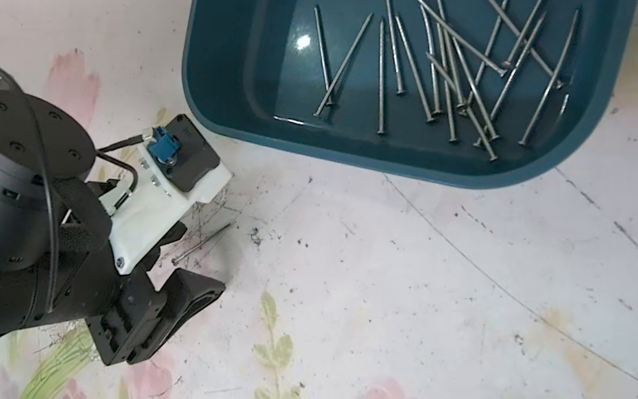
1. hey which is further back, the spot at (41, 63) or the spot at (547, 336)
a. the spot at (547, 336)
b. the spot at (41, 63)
b.
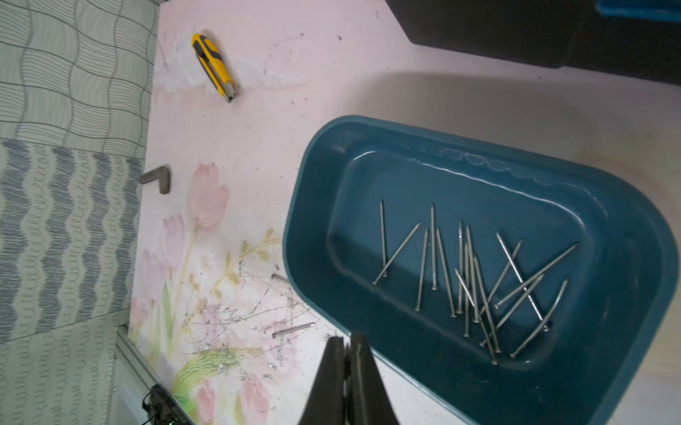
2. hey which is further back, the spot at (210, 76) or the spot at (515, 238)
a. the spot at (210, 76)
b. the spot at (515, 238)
a.
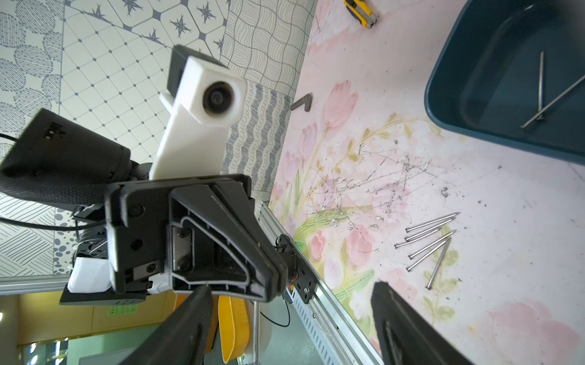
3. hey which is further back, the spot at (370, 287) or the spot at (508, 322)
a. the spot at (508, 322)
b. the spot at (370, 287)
b.
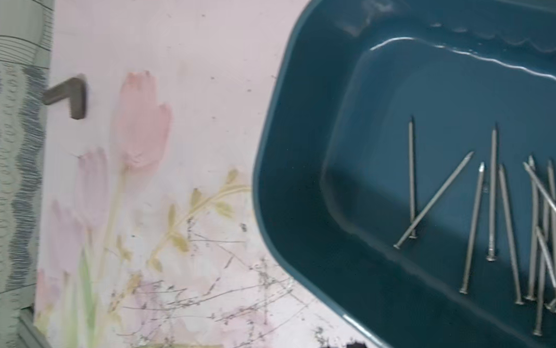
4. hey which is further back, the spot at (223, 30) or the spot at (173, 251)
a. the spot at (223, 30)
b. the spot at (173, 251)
b.
